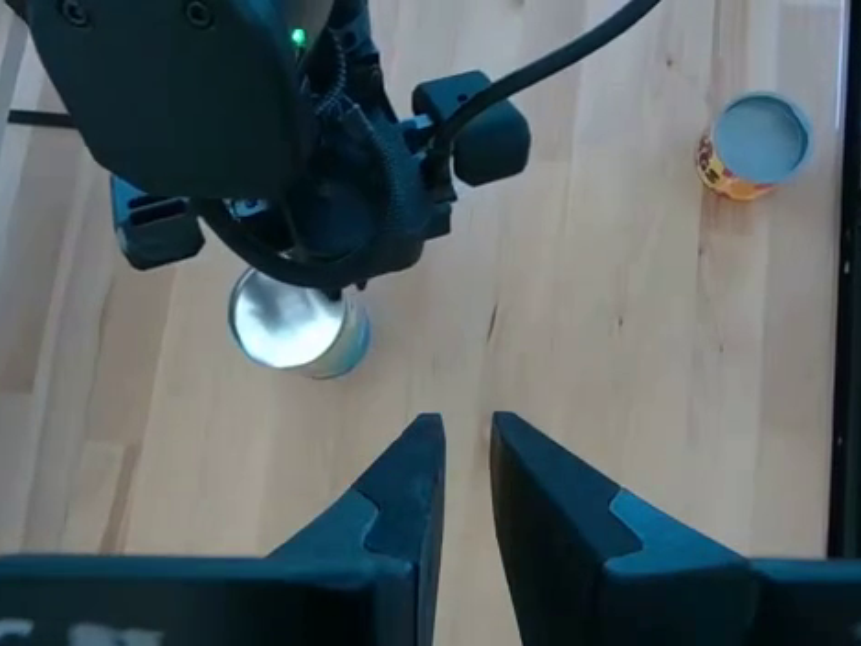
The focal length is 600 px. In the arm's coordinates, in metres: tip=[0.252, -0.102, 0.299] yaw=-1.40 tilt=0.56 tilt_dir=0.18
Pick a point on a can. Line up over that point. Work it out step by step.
Can: at (755, 149)
Going straight down, the gripper lands at: (428, 458)
Offset right in the image ≈ 0.221 m
Offset up in the image ≈ 0.201 m
Image right, in the arm's axes = (cos(yaw), sin(yaw)) = (cos(-1.40), sin(-1.40)) = (0.170, -0.985)
Image up, in the arm's axes = (-sin(yaw), cos(yaw)) = (0.985, 0.170)
Move = offset right * image right + offset up * image up = 0.221 * (0.170, -0.985) + 0.201 * (0.985, 0.170) = (0.236, -0.184) m
Target = tip + move = (0.252, -0.102) + (0.236, -0.184) = (0.488, -0.286) m
Length of the move = sqrt(0.236^2 + (-0.184)^2) = 0.299 m
Lined up before moving (within 0.02 m)? 0.299 >= 0.02, so no
